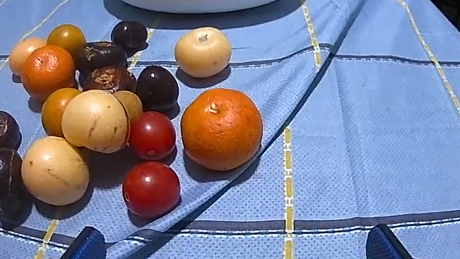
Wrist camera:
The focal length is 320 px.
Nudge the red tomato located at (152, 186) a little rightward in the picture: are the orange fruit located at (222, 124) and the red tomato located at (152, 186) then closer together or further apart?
closer together
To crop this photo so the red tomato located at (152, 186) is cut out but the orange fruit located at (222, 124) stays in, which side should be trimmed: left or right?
left
